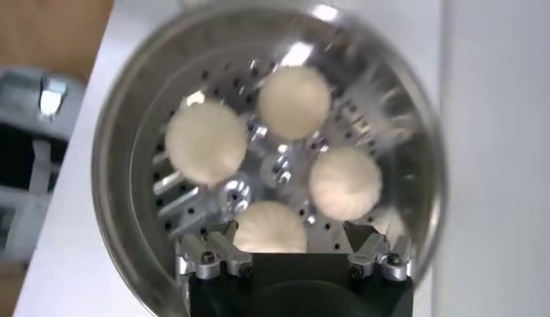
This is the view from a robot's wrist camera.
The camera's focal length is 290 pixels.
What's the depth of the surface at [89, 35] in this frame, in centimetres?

109.6 cm

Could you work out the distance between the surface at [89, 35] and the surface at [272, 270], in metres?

1.311 m

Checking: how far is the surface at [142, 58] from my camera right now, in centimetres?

22.0 cm

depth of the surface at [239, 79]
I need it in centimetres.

31.1 cm

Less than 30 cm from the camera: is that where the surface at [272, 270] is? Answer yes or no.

Yes

